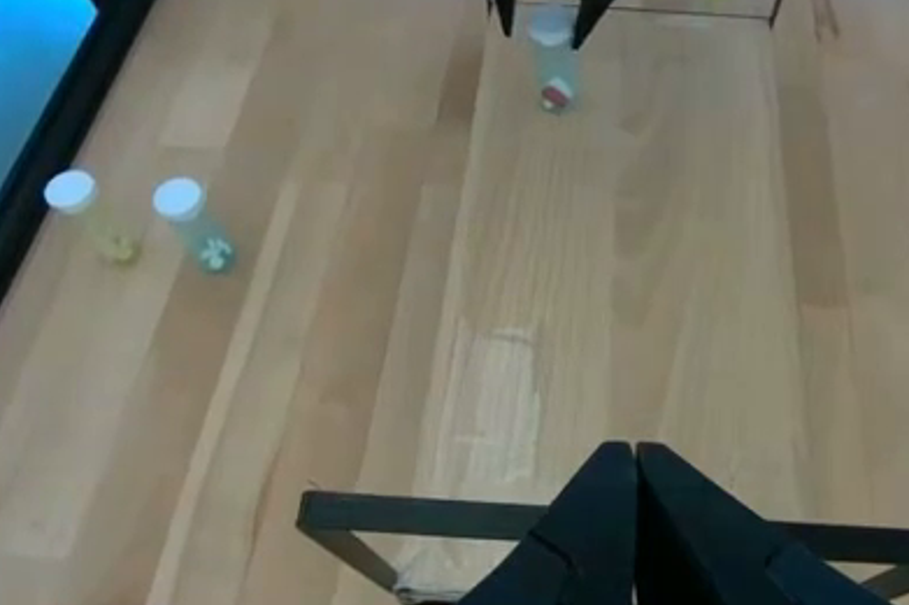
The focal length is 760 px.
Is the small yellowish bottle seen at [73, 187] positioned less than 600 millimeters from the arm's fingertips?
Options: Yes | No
Yes
